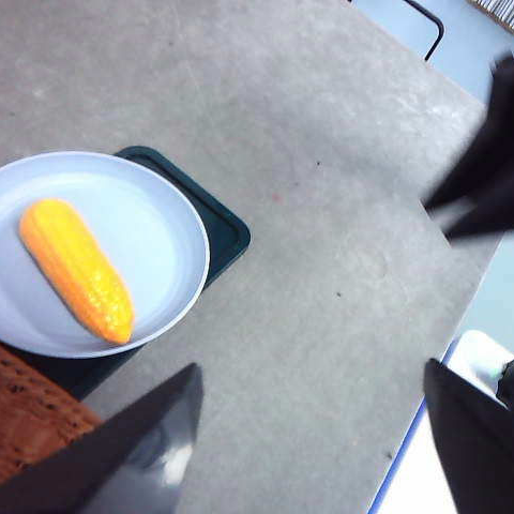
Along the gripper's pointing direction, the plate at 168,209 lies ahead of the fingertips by 36.8 centimeters.
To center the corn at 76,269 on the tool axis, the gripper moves 19.2 centimeters left and 7.5 centimeters down.
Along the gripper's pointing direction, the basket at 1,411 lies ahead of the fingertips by 15.3 centimeters.
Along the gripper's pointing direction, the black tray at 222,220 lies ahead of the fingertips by 38.8 centimeters.
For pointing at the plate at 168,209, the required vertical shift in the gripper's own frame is down.
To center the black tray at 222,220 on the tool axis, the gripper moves 9.8 centimeters left and 7.1 centimeters down.
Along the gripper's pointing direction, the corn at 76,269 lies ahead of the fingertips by 26.0 centimeters.
